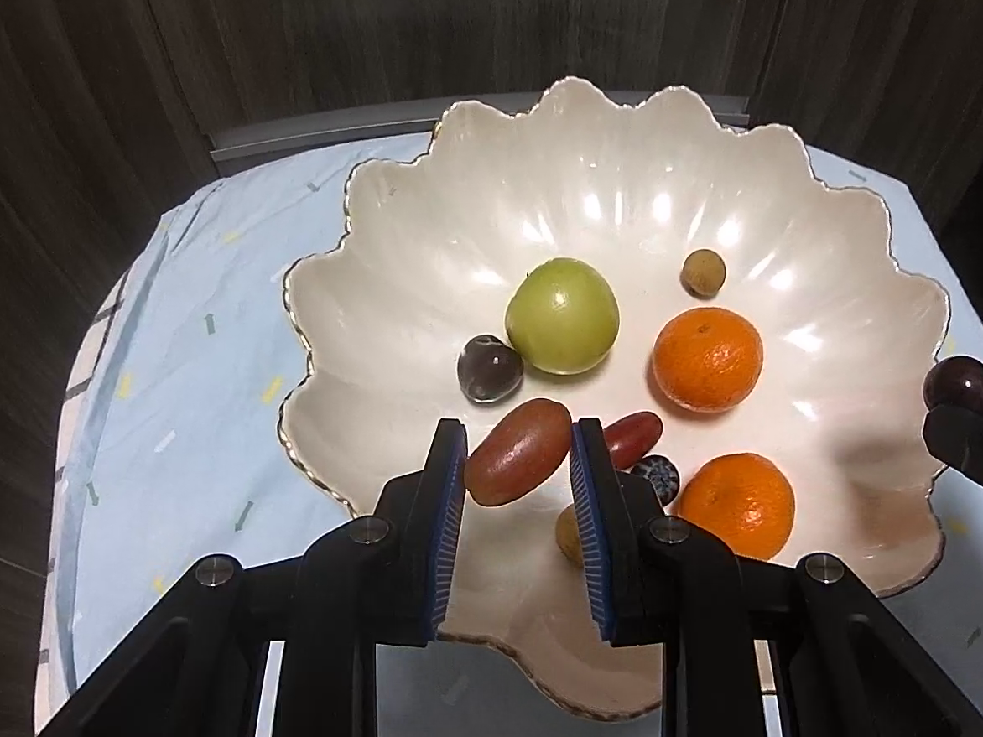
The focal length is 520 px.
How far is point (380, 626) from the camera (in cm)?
6.1
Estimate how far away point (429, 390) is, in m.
0.22
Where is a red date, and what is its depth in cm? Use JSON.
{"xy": [631, 436], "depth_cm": 19.8}
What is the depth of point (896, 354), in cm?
19.5
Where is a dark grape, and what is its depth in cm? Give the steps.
Pixel: (489, 367)
Endpoints: (469, 401), (506, 344)
Apparent span = sqrt((506 - 469)**2 + (401 - 344)**2) = 68 px
Actual span ~ 2.8 cm
Depth = focal length * actual span / apparent span = 520 * 2.8 / 68 = 21.4 cm
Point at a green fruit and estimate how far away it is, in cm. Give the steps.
Pixel: (562, 315)
Endpoints: (529, 272), (597, 364)
Apparent span = sqrt((597 - 529)**2 + (364 - 272)**2) = 114 px
Actual span ~ 4.8 cm
Depth = focal length * actual span / apparent span = 520 * 4.8 / 114 = 21.9 cm
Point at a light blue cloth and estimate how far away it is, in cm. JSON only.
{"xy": [187, 388], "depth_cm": 22.7}
